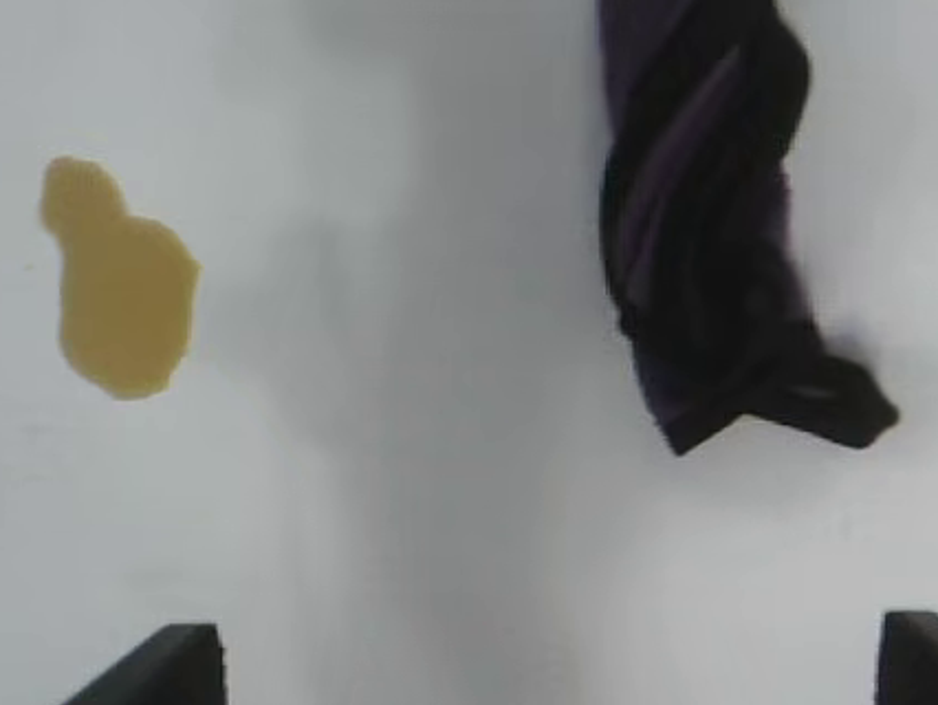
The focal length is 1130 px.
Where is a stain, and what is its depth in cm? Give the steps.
Position in the image: (128, 269)
Opposite edges: (111, 176), (143, 396)
Apparent span = √((143 - 111)² + (396 - 176)²) = 222 px
True span ≈ 6.7 cm
Distance = focal length · true span / apparent span = 1130 · 6.7 / 222 = 34.1 cm
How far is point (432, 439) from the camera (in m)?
0.305
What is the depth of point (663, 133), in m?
0.232
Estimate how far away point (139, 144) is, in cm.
33.7
